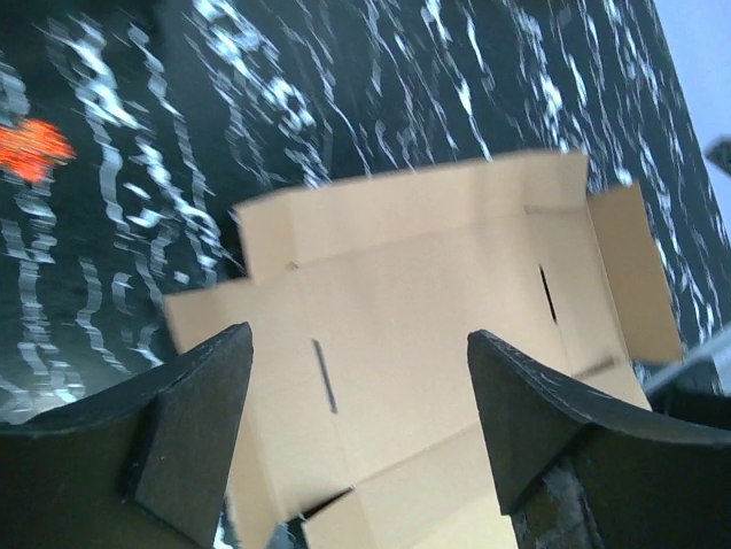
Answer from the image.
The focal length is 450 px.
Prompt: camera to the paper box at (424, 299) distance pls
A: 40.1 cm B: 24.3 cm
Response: A

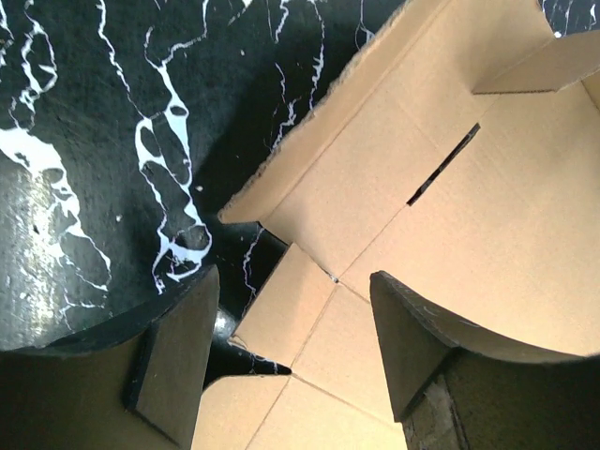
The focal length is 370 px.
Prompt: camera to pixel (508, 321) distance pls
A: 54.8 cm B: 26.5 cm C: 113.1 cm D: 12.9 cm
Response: B

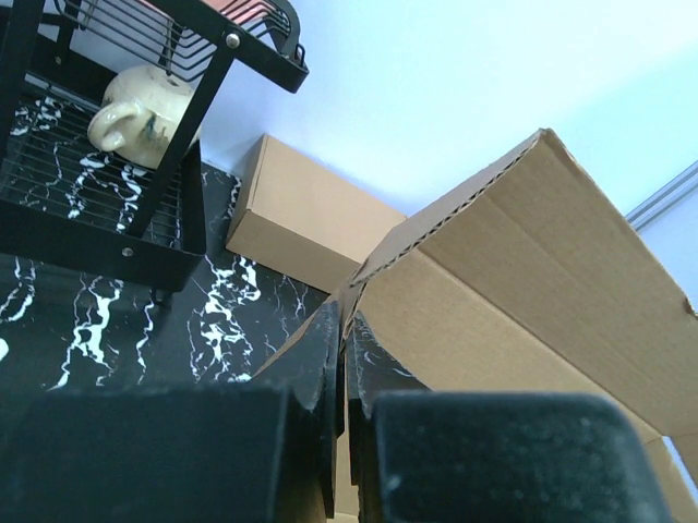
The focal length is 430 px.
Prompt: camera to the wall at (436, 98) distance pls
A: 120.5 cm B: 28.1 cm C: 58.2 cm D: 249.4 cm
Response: C

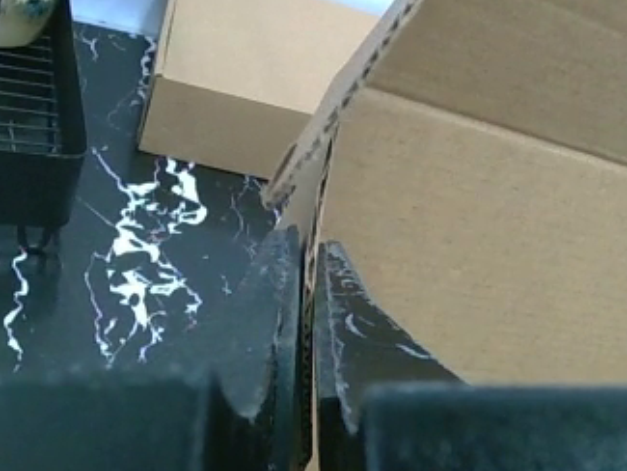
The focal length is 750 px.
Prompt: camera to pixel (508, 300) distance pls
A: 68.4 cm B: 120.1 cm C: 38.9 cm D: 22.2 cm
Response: D

